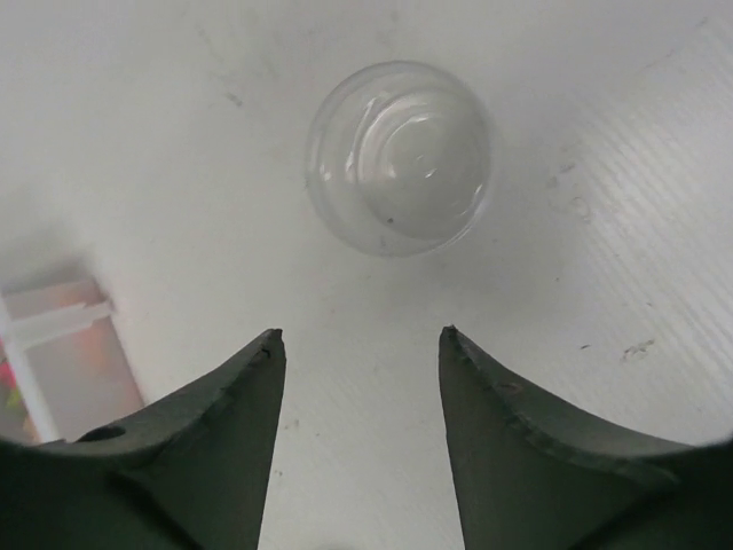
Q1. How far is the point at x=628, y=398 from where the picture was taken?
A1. 25 centimeters

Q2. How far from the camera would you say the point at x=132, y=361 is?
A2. 36 centimeters

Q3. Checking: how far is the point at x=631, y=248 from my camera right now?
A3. 24 centimeters

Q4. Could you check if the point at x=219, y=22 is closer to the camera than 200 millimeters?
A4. no

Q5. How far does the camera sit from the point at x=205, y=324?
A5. 33 centimeters

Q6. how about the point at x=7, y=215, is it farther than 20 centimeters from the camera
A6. yes

